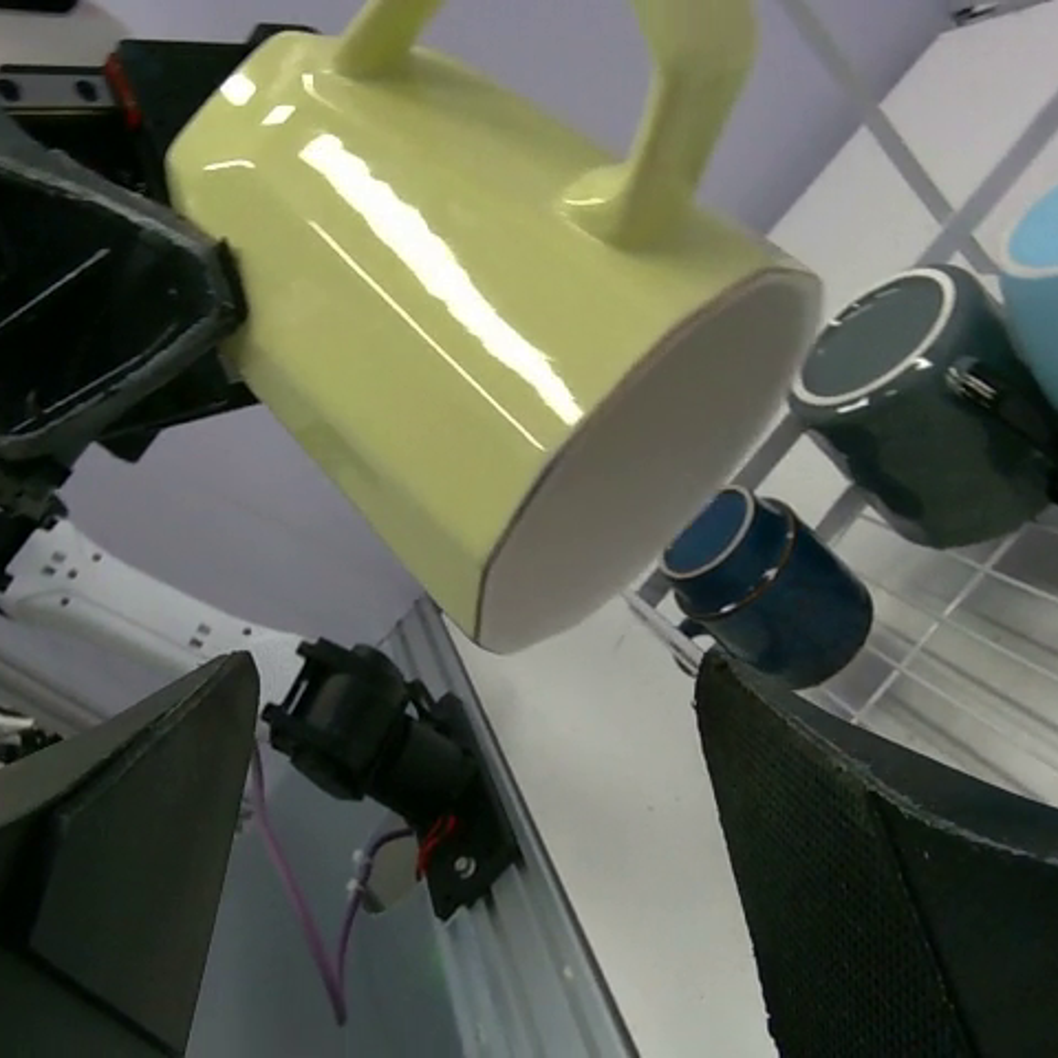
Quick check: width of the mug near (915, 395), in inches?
I'd estimate 3.0 inches.
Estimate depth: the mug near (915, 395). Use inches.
Depth: 12.5 inches.
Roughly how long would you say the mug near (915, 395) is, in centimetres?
It's about 11.4 centimetres long.
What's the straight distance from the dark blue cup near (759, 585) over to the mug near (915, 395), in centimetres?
approx 9.2 centimetres
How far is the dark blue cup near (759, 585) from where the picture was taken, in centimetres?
35.1 centimetres.
